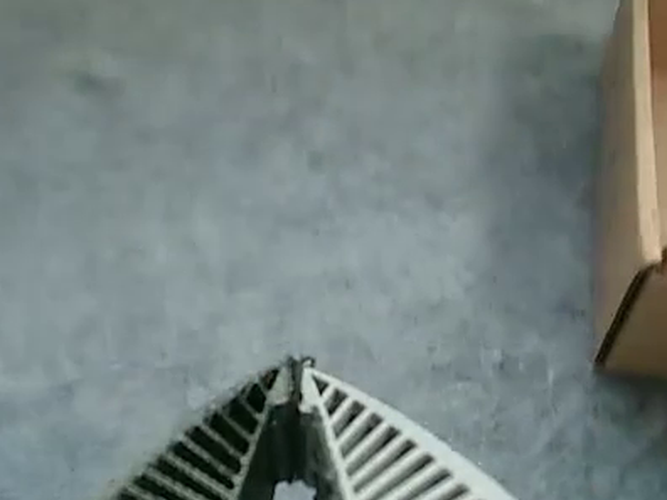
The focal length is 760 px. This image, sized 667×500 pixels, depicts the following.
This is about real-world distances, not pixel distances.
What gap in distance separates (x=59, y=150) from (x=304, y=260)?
0.11 m

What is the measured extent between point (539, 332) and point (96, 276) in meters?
0.14

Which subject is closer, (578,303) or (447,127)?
(578,303)

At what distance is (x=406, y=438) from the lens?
105mm

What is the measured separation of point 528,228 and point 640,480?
9.4 centimetres

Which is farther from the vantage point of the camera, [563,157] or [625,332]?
[563,157]

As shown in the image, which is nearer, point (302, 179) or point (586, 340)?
point (586, 340)

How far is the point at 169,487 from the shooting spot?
9.6 centimetres

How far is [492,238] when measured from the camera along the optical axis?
0.26 meters

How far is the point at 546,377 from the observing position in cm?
22.3

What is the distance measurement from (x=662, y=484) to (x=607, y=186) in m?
0.10

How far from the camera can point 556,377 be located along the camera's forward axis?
0.22 m

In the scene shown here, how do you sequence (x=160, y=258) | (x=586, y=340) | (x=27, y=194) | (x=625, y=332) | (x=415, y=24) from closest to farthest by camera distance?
(x=625, y=332) → (x=586, y=340) → (x=160, y=258) → (x=27, y=194) → (x=415, y=24)

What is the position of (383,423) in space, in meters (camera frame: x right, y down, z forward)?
(0.007, 0.025, 0.109)

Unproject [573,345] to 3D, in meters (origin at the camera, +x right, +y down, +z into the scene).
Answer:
(0.073, 0.029, 0.230)

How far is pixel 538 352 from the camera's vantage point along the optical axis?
229 mm

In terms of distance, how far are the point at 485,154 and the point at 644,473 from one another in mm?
131

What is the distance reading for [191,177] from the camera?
0.933 ft

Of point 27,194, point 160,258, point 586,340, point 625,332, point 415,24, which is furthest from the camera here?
point 415,24

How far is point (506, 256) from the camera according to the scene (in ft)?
0.84

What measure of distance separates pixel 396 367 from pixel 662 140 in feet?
0.47

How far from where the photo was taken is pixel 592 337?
9.15 inches

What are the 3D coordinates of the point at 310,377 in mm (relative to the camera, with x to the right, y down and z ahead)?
(-4, 21, 123)
